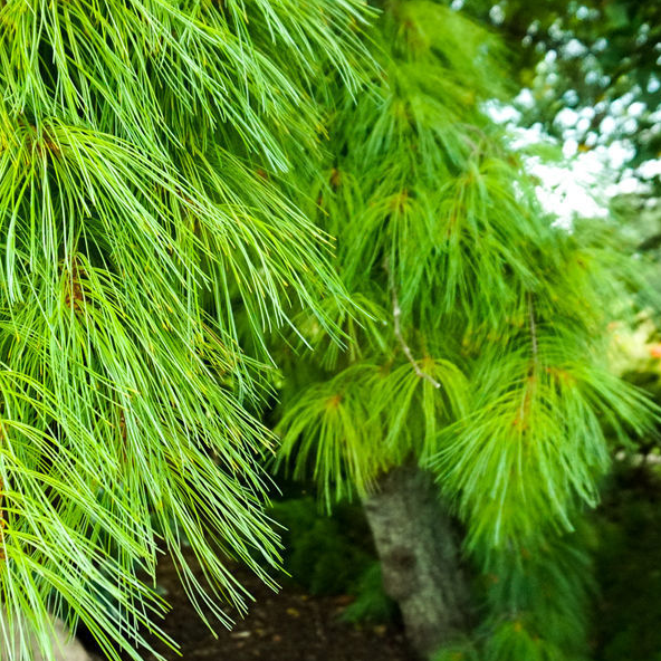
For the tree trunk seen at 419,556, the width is 15.4 cm.
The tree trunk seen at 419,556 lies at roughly 200.7 cm from the camera.
